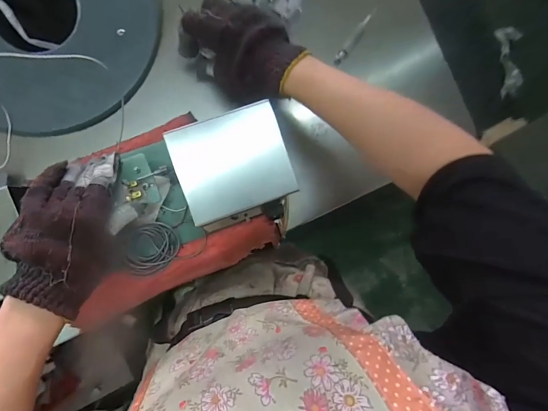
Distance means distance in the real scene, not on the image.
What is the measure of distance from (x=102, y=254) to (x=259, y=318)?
0.174 m

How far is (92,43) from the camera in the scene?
1.340ft

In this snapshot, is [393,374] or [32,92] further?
[32,92]

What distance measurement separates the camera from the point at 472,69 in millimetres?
831

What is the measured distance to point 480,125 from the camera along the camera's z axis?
0.790 metres

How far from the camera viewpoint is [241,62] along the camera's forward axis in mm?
347

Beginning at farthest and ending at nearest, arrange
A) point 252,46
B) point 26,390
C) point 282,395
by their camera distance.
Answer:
1. point 252,46
2. point 26,390
3. point 282,395

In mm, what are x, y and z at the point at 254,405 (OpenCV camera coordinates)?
(-13, 129, 204)

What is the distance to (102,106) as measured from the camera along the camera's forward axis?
416 mm

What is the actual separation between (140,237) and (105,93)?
0.203 m

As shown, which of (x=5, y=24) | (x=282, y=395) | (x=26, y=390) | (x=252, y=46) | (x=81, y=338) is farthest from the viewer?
(x=81, y=338)

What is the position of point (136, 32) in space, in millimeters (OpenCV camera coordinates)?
(-186, -232, 413)

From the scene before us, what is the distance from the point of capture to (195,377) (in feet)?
0.785

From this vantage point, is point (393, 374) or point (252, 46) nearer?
point (393, 374)

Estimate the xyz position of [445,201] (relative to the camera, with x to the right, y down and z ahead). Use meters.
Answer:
(0.146, -0.003, 0.288)

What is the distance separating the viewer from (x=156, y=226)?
408 mm

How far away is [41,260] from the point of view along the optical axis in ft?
0.883

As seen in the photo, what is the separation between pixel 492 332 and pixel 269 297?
218mm

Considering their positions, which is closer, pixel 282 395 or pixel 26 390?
pixel 282 395

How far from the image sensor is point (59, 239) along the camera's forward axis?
274mm

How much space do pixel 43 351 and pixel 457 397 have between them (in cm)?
31.9

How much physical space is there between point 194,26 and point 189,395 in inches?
14.30

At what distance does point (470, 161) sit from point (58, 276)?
36.7 cm
